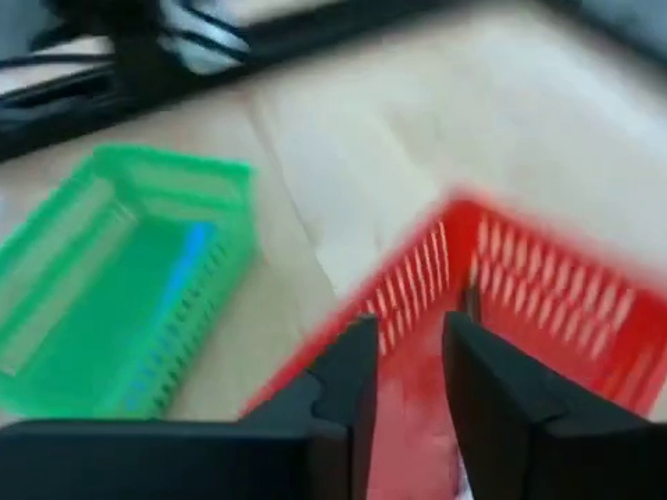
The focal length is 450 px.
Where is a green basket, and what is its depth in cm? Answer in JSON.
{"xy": [68, 264], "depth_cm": 25.4}
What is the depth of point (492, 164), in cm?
31.0
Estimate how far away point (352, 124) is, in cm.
34.7
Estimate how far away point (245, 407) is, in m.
0.220
